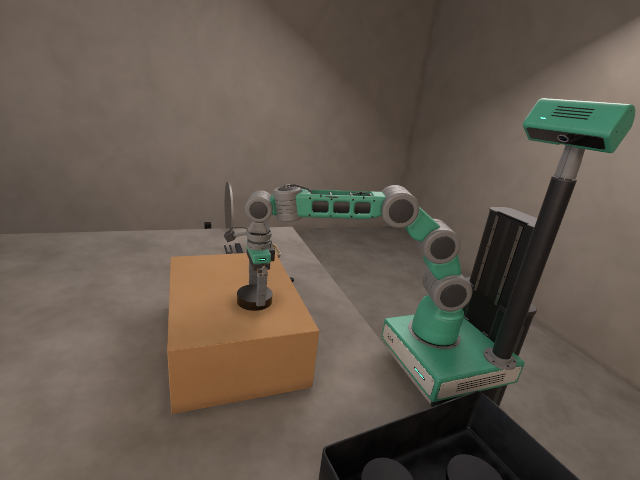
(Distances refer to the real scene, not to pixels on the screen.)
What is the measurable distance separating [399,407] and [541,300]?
248.2 cm

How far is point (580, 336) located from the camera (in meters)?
2.660

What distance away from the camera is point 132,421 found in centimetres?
89.2

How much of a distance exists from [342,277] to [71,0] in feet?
10.568

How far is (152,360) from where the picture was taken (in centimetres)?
108.9

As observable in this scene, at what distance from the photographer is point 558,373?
241.1 cm

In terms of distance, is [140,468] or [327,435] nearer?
[140,468]

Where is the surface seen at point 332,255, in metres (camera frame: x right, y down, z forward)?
(0.131, 0.163, 3.808)

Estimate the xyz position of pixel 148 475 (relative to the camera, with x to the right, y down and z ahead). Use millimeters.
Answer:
(-366, 503, 775)

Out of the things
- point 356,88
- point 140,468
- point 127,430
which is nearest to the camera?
point 140,468

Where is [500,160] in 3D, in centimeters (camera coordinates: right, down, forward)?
(162.4, -71.5, 326.6)

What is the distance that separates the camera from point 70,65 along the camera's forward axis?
10.172 ft

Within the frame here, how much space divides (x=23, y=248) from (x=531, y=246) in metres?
2.028

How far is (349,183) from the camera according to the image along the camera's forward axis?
4.442 metres

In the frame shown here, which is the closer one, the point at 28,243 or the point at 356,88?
the point at 28,243

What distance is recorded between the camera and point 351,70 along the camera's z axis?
392.5 centimetres

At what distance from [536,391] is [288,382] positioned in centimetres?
194.3

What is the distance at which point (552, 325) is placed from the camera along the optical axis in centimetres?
286.1

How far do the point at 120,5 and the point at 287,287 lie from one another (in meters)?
3.252

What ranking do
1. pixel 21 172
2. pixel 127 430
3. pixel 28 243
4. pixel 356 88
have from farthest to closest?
pixel 356 88 > pixel 21 172 > pixel 28 243 > pixel 127 430

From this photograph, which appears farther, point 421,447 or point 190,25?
point 190,25

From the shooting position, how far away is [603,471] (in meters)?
1.763

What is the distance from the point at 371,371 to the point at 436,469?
1.102 ft
